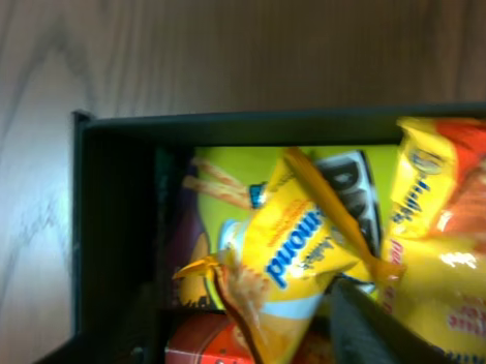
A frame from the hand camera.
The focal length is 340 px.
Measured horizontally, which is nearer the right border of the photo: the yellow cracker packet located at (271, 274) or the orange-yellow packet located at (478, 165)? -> the orange-yellow packet
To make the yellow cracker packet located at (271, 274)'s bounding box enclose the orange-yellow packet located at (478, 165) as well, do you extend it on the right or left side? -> right
